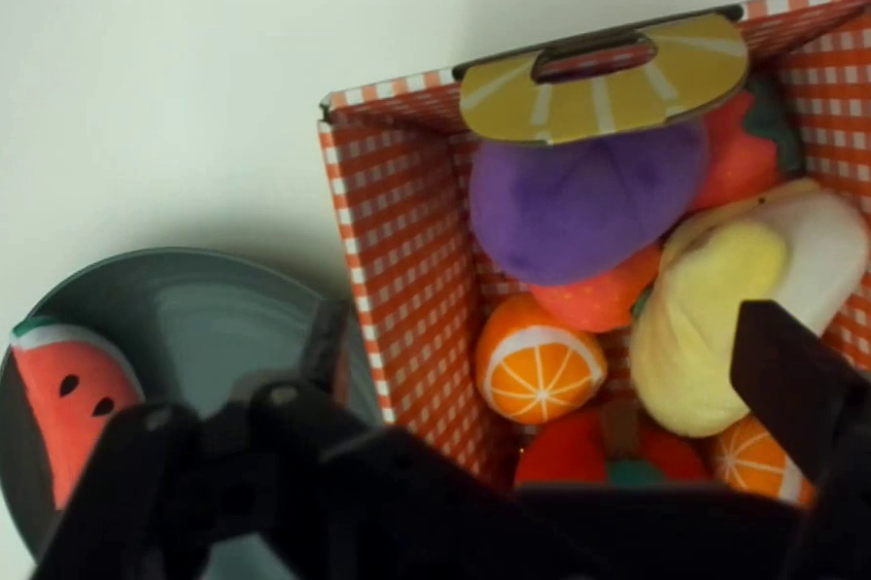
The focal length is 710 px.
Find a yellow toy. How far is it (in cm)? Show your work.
Pixel: (690, 333)
Edge pixels: (639, 400), (833, 192)
Apparent size = √((833 - 639)² + (400 - 192)²) = 284 px
Real size ≈ 10.6 cm
Depth = focal length × real size / apparent size = 710 × 10.6 / 284 = 26.5 cm
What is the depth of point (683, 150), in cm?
21.1
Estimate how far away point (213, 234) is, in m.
0.37
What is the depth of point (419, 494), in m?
0.09
